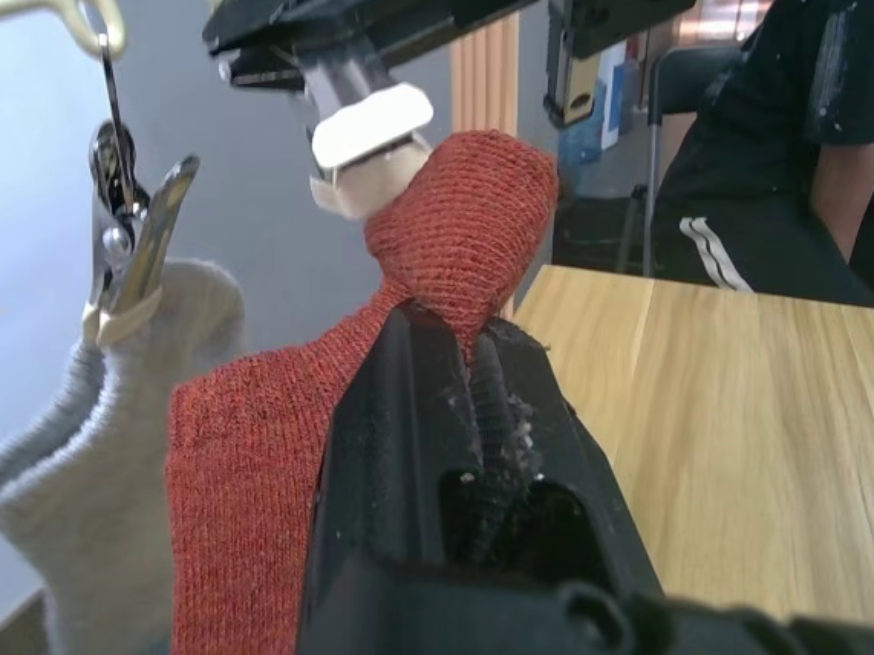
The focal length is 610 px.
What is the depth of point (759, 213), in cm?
91.1
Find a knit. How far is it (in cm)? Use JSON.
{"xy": [455, 242], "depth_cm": 9.3}
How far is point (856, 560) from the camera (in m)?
0.271
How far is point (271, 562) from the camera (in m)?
0.090
